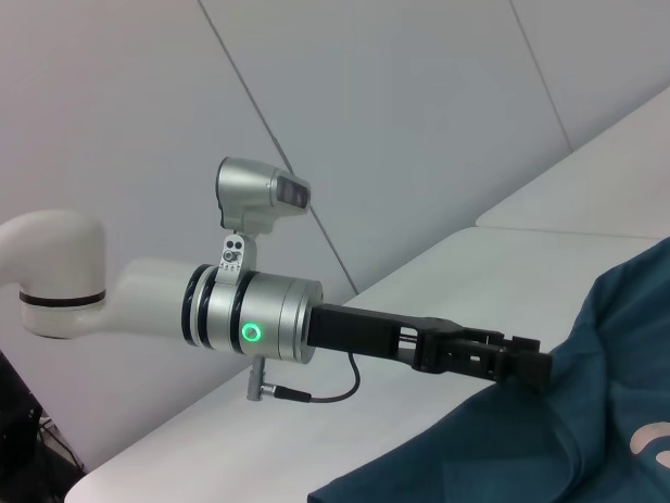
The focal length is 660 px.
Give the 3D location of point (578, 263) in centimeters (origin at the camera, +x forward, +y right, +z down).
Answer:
(63.1, 23.2, 1.1)

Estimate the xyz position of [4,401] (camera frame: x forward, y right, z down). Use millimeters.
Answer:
(1508, -747, 339)

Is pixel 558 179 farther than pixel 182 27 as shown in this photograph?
Yes

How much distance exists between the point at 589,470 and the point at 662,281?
0.200 metres

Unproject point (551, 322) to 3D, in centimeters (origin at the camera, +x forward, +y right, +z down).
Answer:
(55.8, 18.2, 6.0)

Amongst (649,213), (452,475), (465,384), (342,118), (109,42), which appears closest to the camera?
(452,475)

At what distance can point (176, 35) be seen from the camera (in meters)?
0.773

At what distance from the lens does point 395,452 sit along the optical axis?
0.447 m

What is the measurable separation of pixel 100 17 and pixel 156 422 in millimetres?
480

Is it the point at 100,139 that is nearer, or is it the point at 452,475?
the point at 452,475

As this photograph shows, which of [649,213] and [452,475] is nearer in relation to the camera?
[452,475]

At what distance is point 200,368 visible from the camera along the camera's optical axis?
0.836 m

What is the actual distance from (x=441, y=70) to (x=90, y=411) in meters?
0.624

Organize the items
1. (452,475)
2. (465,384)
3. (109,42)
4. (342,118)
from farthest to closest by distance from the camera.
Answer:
(342,118) > (109,42) > (465,384) > (452,475)

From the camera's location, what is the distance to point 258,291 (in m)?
0.446

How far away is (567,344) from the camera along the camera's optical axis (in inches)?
18.05

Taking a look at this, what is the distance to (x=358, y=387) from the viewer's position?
0.627 meters

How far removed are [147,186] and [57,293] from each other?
35.7 cm

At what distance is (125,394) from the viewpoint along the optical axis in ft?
2.649

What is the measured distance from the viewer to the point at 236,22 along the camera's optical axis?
31.32 inches

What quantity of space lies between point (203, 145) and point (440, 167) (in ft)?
1.066

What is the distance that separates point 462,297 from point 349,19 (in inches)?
15.40

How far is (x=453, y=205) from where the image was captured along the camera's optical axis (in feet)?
3.037
